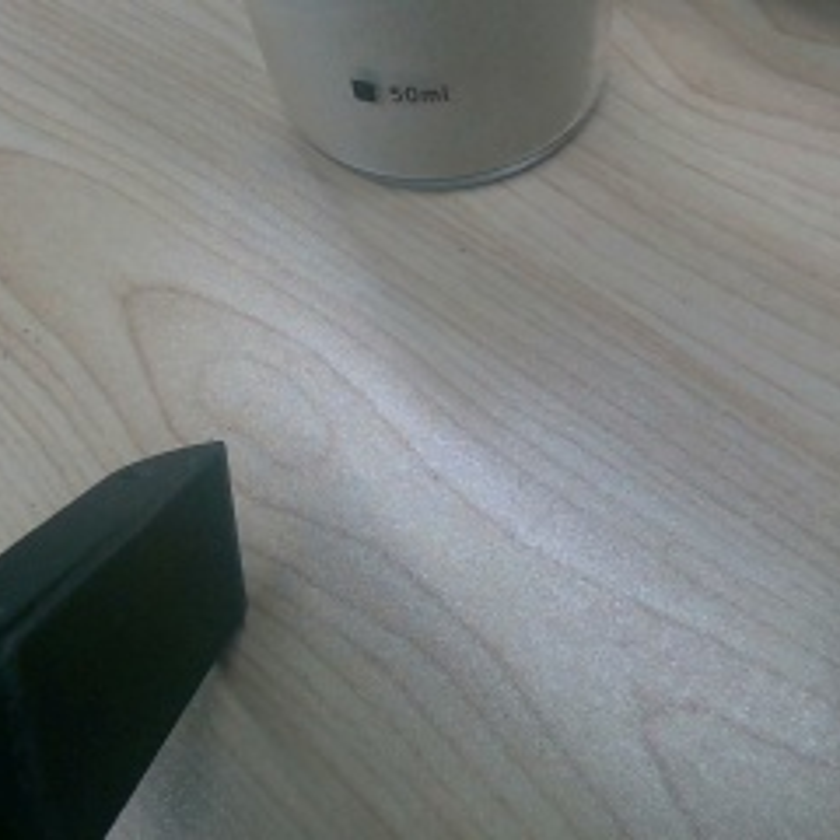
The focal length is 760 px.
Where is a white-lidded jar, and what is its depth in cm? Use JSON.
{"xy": [435, 89], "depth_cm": 11.1}
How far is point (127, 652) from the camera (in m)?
0.063
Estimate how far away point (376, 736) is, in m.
0.088
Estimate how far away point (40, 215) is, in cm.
12.7
